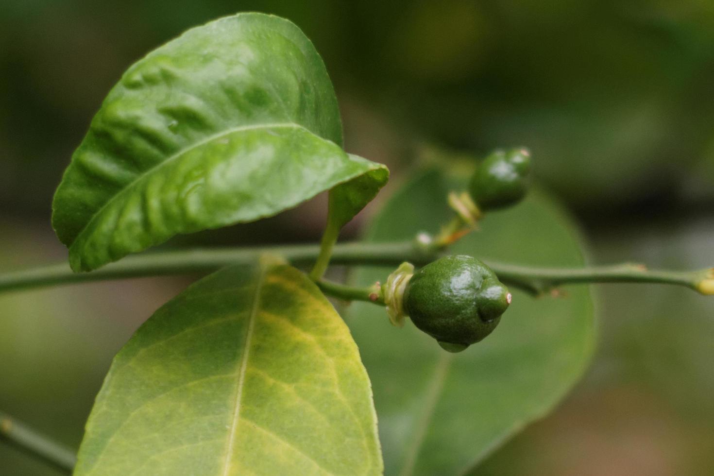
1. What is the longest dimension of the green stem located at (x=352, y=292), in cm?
1.4 cm
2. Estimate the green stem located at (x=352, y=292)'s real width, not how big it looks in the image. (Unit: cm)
0.3 cm
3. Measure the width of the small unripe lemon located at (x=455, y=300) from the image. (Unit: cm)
1.6 cm
